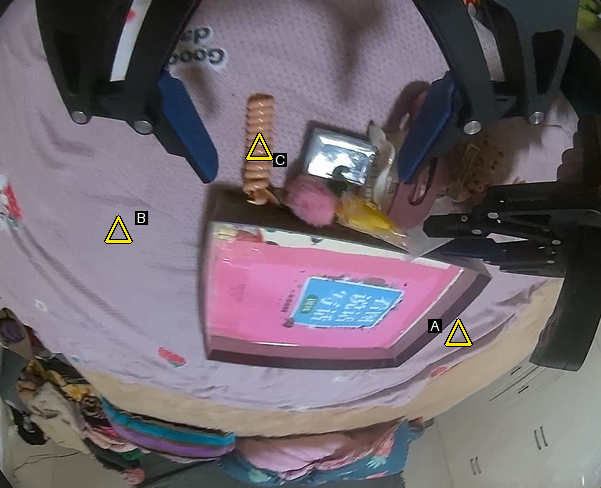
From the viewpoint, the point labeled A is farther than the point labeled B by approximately 7 inches.
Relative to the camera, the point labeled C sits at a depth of 6 inches.
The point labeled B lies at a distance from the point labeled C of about 6 inches.
